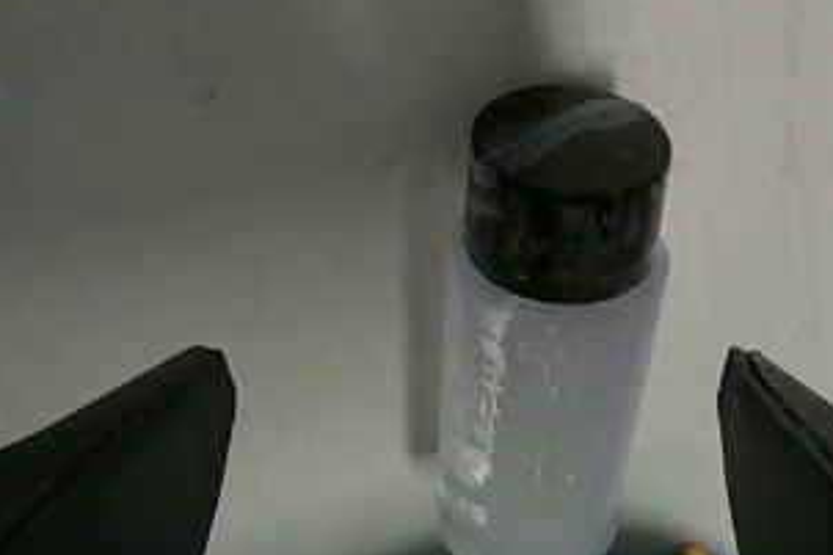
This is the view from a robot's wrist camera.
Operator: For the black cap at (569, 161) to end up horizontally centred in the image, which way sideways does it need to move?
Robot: left
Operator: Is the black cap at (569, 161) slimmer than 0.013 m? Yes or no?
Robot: no
